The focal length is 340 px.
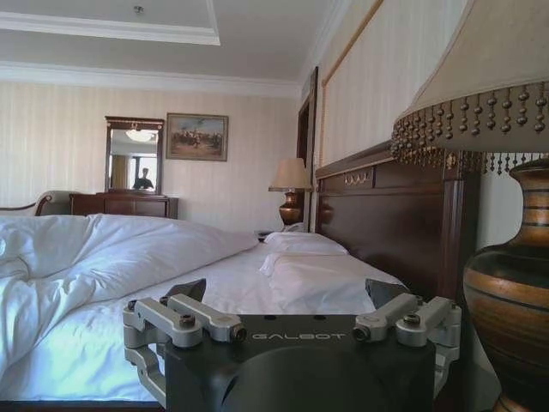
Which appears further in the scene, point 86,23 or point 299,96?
point 299,96

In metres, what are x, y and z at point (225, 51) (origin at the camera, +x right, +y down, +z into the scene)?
(-0.482, -1.702, 3.607)

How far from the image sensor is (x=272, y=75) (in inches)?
167.99

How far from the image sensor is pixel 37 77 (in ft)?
13.967

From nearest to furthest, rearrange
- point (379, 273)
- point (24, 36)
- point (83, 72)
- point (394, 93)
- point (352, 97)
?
1. point (379, 273)
2. point (394, 93)
3. point (352, 97)
4. point (24, 36)
5. point (83, 72)

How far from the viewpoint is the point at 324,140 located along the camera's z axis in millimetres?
2846

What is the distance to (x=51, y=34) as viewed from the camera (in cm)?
336.7

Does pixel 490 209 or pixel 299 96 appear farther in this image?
pixel 299 96

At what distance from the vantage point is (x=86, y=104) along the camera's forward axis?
4307 millimetres

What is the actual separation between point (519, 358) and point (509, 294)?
72 mm

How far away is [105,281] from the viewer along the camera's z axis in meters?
1.064

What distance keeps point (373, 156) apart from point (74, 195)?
3594mm

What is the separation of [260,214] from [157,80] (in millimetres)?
2200

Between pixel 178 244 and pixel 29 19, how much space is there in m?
3.323

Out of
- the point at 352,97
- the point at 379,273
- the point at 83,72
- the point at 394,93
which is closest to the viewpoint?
the point at 379,273

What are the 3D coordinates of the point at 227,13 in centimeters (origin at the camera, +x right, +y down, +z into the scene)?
(-36.0, -167.3, 285.2)

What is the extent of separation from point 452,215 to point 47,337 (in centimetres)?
113.0

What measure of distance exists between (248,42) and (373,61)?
200.3 centimetres

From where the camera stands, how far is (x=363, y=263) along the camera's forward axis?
1.338 m

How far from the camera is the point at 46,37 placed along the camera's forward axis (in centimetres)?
341.5

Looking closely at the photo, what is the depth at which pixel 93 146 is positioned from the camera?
4.331m

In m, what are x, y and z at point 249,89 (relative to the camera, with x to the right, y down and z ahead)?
(-0.274, -1.572, 4.427)

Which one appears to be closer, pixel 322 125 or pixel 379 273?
pixel 379 273
